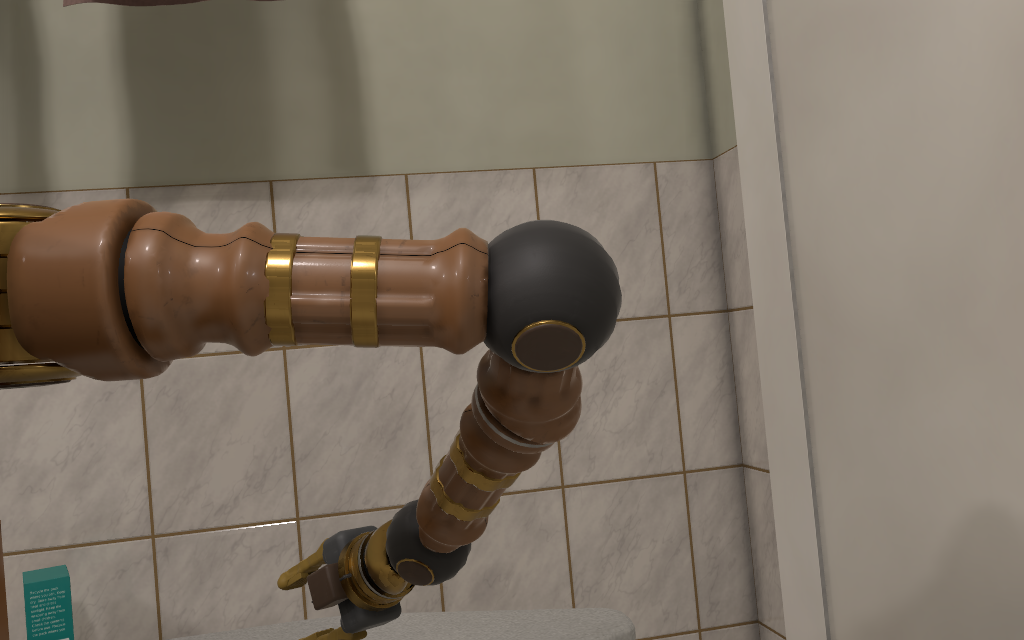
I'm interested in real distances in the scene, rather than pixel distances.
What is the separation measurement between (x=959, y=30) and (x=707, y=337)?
68.8 cm

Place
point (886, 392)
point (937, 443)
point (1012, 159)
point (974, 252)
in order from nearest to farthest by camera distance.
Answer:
1. point (1012, 159)
2. point (974, 252)
3. point (937, 443)
4. point (886, 392)

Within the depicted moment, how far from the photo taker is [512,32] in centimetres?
138.2

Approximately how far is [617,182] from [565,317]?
0.94 m

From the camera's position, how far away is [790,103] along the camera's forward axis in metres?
1.10

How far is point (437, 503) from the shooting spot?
26.41 inches

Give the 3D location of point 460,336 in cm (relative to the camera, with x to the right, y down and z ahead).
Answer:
(-3.0, 1.0, 50.7)

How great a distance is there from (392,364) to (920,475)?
0.73 m

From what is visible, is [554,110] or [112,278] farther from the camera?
[554,110]

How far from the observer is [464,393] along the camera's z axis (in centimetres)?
133.5

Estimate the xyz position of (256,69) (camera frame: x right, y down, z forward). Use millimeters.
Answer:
(-380, -372, 1304)

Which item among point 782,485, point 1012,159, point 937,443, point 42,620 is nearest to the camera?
point 1012,159

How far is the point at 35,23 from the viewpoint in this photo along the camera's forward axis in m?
1.25

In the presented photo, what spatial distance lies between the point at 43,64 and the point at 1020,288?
1.25 m

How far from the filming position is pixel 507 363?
1.824ft

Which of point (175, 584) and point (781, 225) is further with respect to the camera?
point (175, 584)

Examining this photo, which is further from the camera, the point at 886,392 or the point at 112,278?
the point at 886,392

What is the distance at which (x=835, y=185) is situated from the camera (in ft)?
3.33

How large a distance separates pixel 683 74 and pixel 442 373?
625mm

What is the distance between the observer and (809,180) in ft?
3.50

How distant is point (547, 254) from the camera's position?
50.1 centimetres

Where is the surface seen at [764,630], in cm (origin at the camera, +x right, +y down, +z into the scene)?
(39.8, 48.9, 138.3)

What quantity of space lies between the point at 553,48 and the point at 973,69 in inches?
28.74
